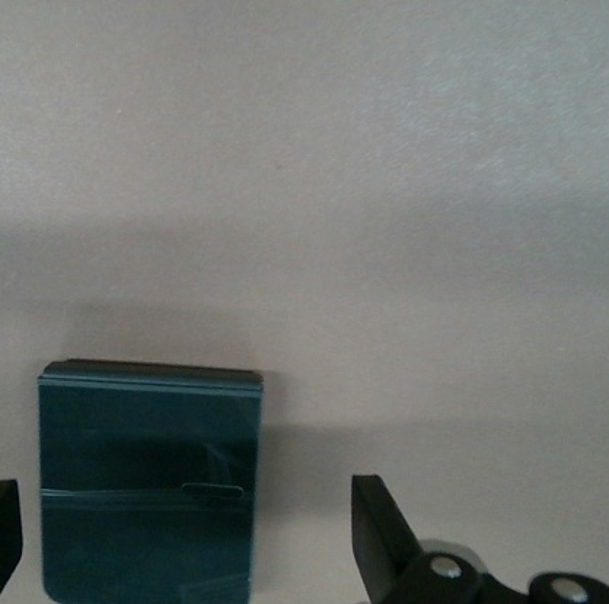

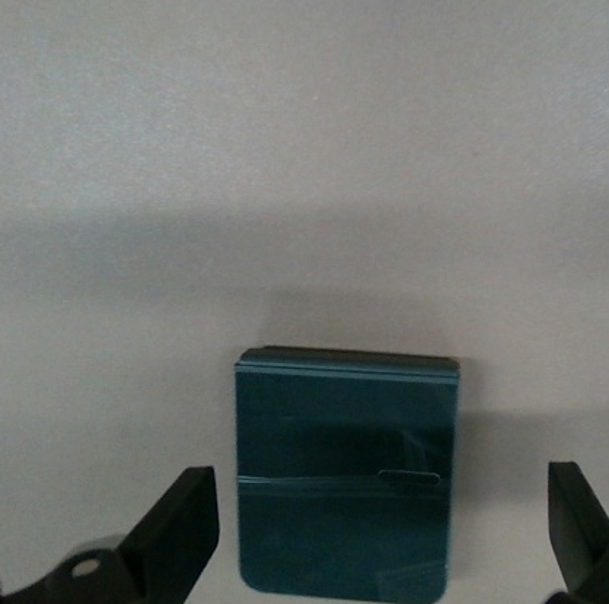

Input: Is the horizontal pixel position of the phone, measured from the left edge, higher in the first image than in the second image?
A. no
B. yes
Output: A
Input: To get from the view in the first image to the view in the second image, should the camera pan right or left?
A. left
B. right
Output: A
